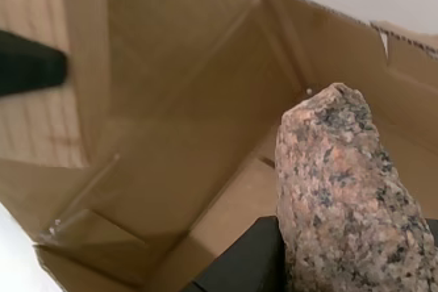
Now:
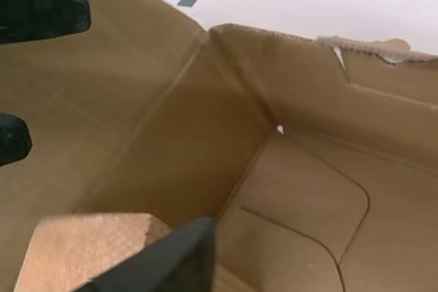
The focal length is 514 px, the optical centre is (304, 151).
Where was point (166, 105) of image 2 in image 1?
[212, 60]
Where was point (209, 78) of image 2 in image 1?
[255, 38]
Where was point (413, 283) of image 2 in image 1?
hidden
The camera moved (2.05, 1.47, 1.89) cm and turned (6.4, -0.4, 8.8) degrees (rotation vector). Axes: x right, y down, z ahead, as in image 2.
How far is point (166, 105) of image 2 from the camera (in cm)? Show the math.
Same point in image 1: (212, 60)
Lens distortion: small
Corrected for the turn = (212, 60) rotated by (-6.4, 0.4, -8.8) degrees = (208, 133)
Disparity in x = 208 - 166 = 42 px
Pixels from centre = 208 - 304 = -96 px
Depth = (focal length * move right - pixels from centre * move ahead) / disparity = (514 * 2.05 - (-96) * 1.89) / 42 = (1053.7 - (-181.44)) / 42 = 1235.14 / 42 = 29.4 cm
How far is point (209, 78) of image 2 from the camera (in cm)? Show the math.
Same point in image 1: (255, 38)
Lens distortion: small
Corrected for the turn = (255, 38) rotated by (-6.4, 0.4, -8.8) degrees = (247, 105)
Disparity in x = 247 - 209 = 38 px
Pixels from centre = 247 - 304 = -57 px
Depth = (focal length * move right - pixels from centre * move ahead) / disparity = (514 * 2.05 - (-57) * 1.89) / 38 = (1053.7 - (-107.73)) / 38 = 1161.43 / 38 = 30.6 cm
